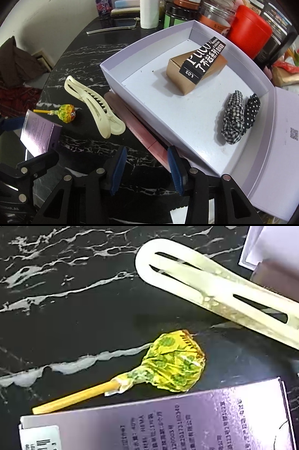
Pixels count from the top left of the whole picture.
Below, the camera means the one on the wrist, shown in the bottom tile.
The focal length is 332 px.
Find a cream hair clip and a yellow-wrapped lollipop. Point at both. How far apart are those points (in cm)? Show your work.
Cream hair clip: pixel (243, 299), depth ≈ 16.3 cm
Yellow-wrapped lollipop: pixel (167, 363), depth ≈ 13.9 cm
Difference across the image ≈ 5.1 cm
Depth difference = 16.3 - 13.9 = 2.4 cm
Total distance = √(difference across the image² + depth difference²) = √(5.1² + 2.4²) = 5.6 cm
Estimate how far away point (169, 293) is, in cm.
17.3
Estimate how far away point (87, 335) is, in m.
0.163
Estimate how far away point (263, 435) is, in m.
0.102
